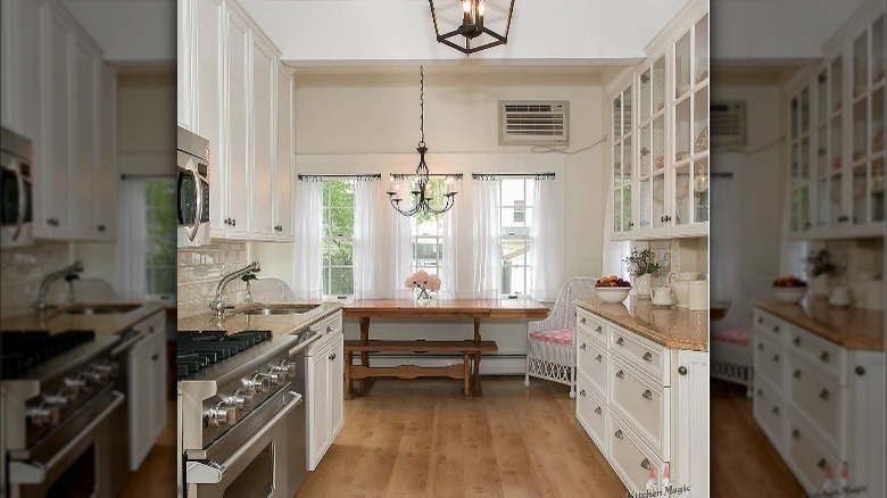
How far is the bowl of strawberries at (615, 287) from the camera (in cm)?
376.8
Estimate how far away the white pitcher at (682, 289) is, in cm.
341.7
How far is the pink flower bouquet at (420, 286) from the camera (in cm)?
518.4
